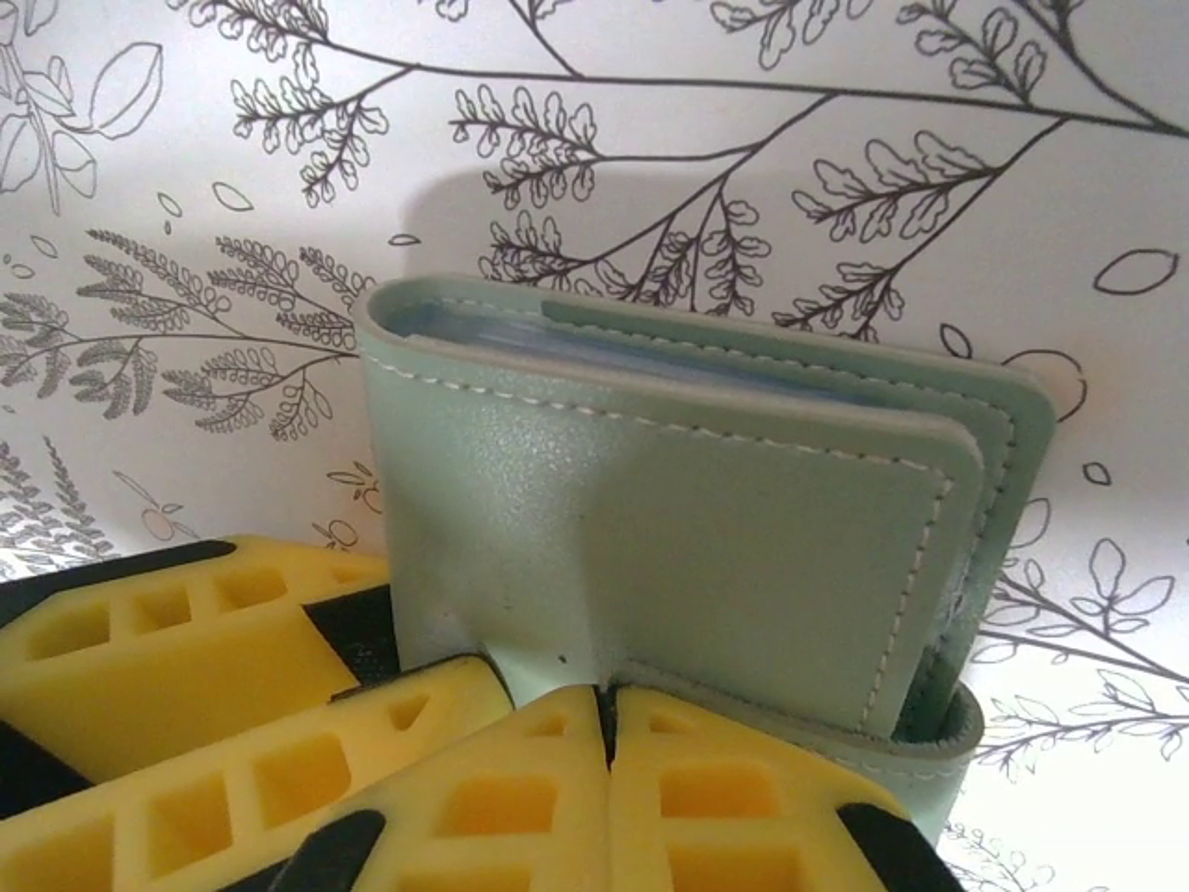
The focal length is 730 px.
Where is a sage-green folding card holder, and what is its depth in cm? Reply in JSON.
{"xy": [749, 519], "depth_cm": 7.3}
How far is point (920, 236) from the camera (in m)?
0.073
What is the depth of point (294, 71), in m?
0.091
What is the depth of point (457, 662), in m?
0.102
